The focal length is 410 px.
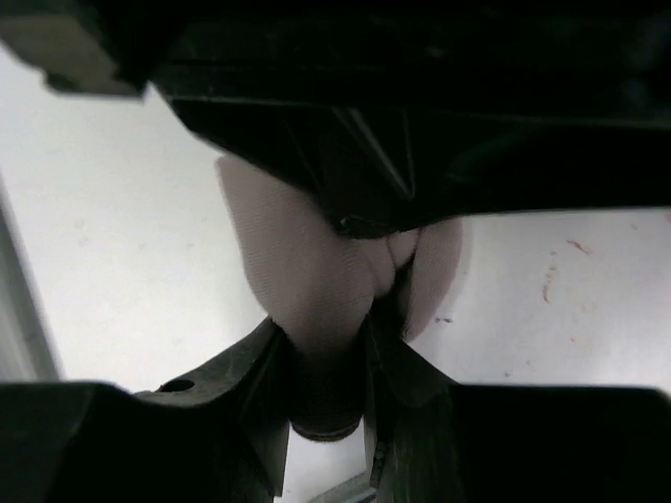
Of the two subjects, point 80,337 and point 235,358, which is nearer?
point 235,358

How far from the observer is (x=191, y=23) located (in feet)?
0.14

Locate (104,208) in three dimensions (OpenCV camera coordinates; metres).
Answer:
(-0.095, -0.016, 0.163)

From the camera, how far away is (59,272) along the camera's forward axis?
0.587ft

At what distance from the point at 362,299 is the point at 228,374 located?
1.84 inches

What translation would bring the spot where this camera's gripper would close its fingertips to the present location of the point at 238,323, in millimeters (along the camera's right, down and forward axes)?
(-38, 12, 21)

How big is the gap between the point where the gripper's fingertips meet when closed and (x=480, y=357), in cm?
6.2

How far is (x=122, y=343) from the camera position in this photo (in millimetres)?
187

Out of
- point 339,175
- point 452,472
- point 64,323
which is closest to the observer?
point 452,472

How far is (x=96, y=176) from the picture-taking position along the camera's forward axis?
15.8cm

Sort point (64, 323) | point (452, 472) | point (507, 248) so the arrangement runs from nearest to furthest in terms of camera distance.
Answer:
point (452, 472), point (507, 248), point (64, 323)

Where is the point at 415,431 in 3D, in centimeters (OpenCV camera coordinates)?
(0.8, 2.1, 4.8)

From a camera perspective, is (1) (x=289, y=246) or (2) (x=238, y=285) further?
(2) (x=238, y=285)

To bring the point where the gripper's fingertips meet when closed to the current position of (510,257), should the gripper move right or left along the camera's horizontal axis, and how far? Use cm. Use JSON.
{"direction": "right", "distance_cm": 6.2}

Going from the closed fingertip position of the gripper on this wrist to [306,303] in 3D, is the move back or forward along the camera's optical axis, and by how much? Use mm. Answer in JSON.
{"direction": "back", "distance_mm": 40}

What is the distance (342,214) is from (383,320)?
49 mm

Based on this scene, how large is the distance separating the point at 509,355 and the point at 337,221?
0.10 meters

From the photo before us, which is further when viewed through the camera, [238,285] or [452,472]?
[238,285]

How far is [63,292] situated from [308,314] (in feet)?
0.45

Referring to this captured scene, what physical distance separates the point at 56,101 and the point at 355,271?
0.13 meters

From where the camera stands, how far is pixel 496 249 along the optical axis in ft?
0.46

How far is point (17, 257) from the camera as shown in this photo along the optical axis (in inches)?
7.09

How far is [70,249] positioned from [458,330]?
16.3cm

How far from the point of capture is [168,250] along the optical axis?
0.539ft

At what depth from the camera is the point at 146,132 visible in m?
0.15

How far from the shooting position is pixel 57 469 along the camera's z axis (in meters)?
0.03

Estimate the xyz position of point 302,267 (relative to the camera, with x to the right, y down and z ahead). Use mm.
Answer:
(-11, 5, 107)
